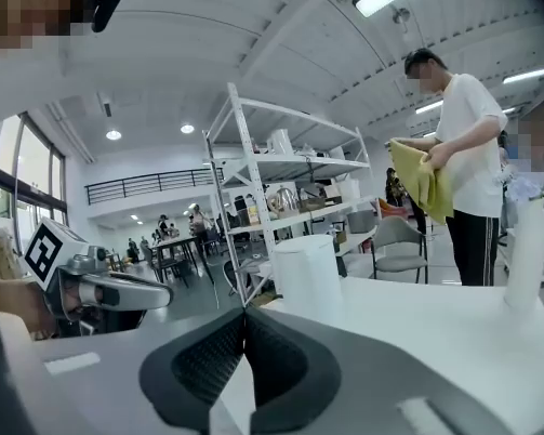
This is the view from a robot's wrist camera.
### Point to a grey chair.
column 397, row 240

